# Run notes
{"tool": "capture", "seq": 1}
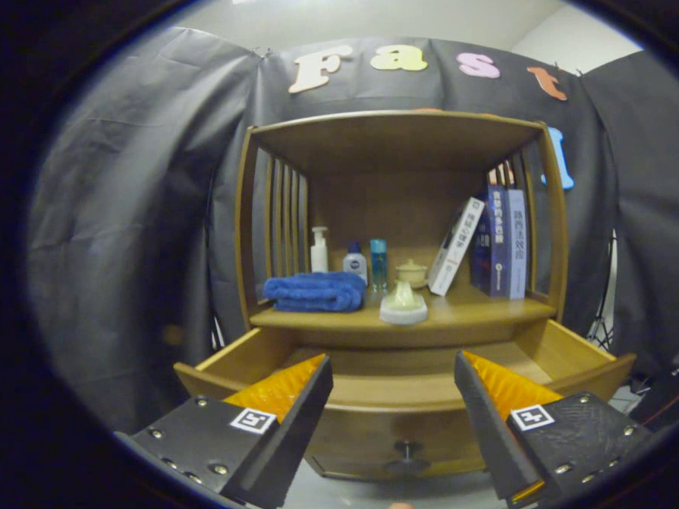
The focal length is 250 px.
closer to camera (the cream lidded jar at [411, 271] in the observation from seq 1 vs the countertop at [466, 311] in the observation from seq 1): The countertop
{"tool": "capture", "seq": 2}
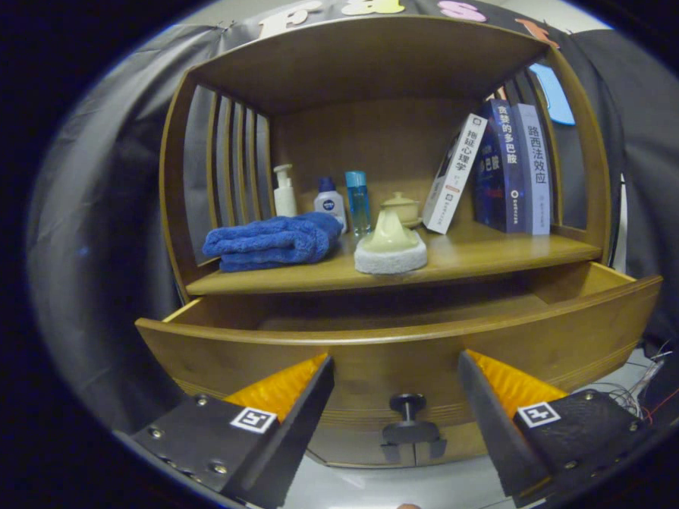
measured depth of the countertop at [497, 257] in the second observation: 221 mm
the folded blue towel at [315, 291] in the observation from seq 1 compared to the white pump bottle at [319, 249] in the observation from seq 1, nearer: The folded blue towel
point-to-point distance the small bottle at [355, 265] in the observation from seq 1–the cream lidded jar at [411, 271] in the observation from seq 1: 149 mm
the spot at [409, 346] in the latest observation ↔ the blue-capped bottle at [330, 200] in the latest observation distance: 419 mm
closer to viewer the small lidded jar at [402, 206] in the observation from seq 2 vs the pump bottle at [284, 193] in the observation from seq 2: The small lidded jar
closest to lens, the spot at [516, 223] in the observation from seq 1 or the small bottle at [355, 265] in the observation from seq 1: The spot at [516, 223] in the observation from seq 1
